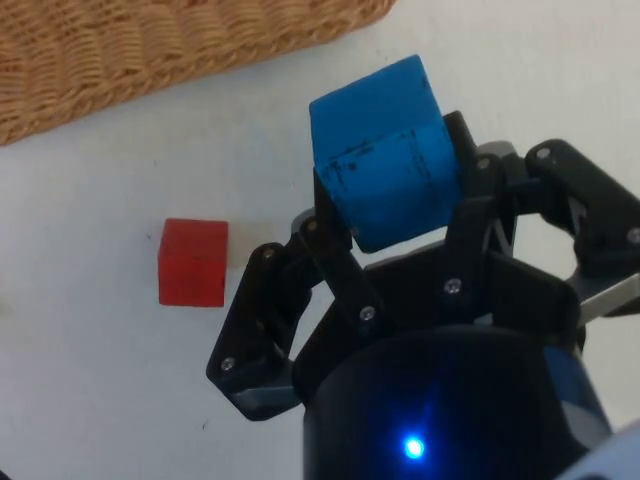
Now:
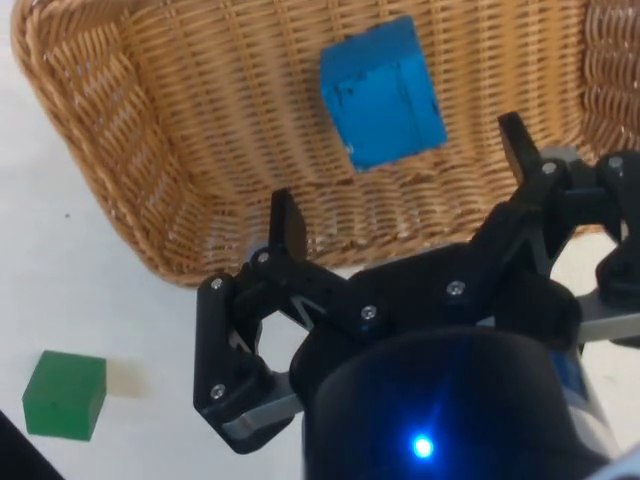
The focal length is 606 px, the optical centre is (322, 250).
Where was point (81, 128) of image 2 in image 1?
out of view
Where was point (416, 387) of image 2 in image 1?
on the gripper
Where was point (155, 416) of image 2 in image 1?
[20, 337]
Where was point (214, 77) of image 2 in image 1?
out of view
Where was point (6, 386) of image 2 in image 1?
out of view
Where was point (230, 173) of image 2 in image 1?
[5, 25]
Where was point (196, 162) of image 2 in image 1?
out of view
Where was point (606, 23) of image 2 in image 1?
out of view
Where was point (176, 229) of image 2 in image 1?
out of view
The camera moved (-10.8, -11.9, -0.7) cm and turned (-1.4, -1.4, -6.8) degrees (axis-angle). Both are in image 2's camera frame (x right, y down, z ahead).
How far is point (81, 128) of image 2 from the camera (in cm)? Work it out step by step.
In image 1: out of view, so can't triangulate
Estimated depth ~ 30.8 cm
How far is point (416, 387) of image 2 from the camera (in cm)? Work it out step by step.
In image 1: it moves with the camera, so can't triangulate
Estimated depth ~ 11.3 cm
